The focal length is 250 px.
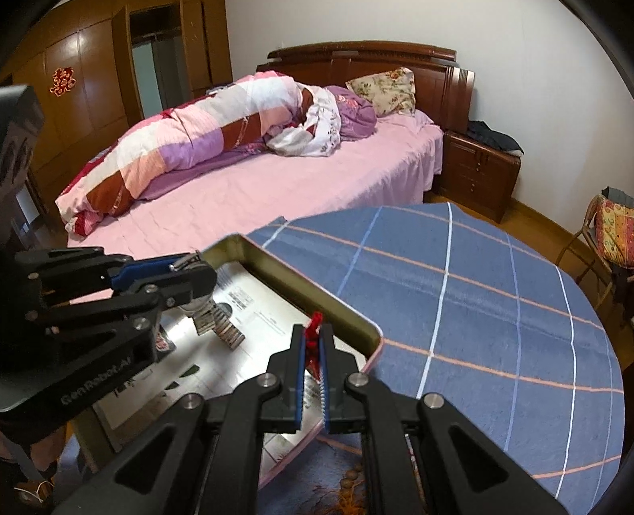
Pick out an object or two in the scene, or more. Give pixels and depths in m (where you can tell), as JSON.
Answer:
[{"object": "blue checked tablecloth", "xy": [477, 316], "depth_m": 0.186}, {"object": "tin", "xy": [252, 304], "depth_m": 0.198}, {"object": "red knotted cord", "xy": [314, 329]}]

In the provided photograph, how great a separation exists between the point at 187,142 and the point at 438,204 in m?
0.784

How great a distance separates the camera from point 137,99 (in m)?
1.466

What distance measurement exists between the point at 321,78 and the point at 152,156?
1660mm

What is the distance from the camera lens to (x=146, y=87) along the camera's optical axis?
6.875ft

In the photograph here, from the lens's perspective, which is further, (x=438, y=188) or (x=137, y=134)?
(x=438, y=188)

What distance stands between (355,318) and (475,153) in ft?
5.170

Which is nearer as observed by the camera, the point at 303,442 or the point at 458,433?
the point at 458,433

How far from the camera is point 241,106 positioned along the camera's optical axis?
72.3cm

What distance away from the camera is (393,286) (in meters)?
0.217

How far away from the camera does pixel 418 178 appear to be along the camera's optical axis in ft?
3.442

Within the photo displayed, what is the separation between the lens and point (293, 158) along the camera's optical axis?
85.0cm

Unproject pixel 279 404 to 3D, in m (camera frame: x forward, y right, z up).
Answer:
(0.062, -0.011, -0.043)

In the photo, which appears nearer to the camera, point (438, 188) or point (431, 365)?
point (431, 365)

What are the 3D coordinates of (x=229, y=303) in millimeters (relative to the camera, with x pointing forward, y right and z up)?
(198, -74, -39)

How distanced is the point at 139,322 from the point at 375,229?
0.243m

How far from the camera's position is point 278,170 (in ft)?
2.526

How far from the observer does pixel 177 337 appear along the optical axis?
6.65 inches
